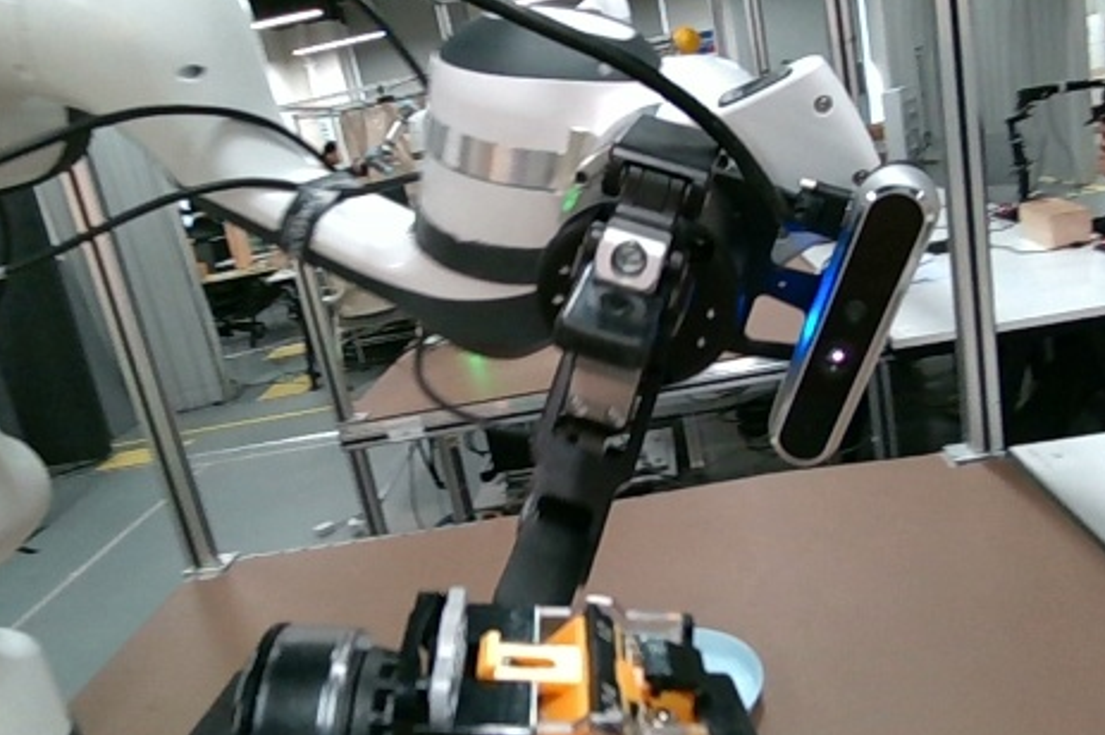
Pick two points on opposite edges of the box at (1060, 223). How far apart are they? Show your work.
True size ~ 19.1 cm
Edges: (1020, 223), (1091, 223)
Size in the image = 1091 - 1020 = 71 px
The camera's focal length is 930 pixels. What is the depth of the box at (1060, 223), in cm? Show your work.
Depth = focal length * true size / size in the image = 930 * 19.1 / 71 = 250.2 cm
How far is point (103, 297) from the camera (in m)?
1.318
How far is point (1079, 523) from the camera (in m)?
1.055
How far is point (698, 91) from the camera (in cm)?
33.6
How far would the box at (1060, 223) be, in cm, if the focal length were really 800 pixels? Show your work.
Depth = focal length * true size / size in the image = 800 * 19.1 / 71 = 215.2 cm
